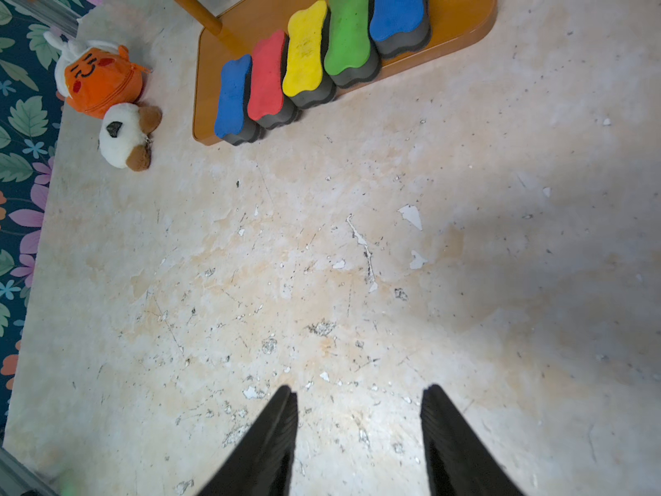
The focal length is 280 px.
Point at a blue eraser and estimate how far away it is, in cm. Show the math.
Location: (400, 29)
Endpoints: (369, 29), (430, 29)
Size in pixels = 430 - 369 = 61 px
Physical size ≈ 3.9 cm
Depth = focal length × physical size / size in pixels = 280 × 3.9 / 61 = 17.9 cm
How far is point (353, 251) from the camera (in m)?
0.205
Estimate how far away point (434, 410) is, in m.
0.081
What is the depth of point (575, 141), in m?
0.153
